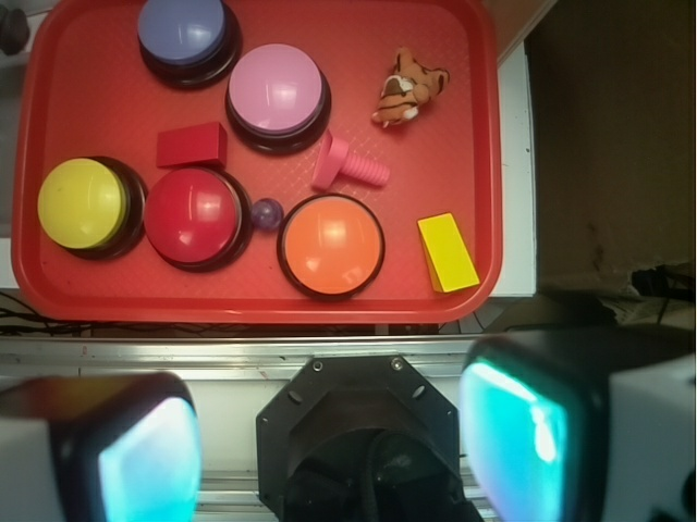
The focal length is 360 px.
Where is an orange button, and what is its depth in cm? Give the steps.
Pixel: (330, 245)
Edge pixels: (293, 284), (368, 209)
Span in the image = √((368 − 293)² + (284 − 209)²) = 106 px
Actual span ≈ 8.5 cm
Depth = focal length × actual span ÷ span in the image = 360 × 8.5 ÷ 106 = 28.9 cm
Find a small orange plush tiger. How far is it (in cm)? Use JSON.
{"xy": [406, 89], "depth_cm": 27.6}
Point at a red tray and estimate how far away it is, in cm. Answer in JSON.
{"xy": [97, 121], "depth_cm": 31.1}
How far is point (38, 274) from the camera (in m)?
0.302
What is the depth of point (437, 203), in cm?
31.4
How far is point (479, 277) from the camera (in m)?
0.304
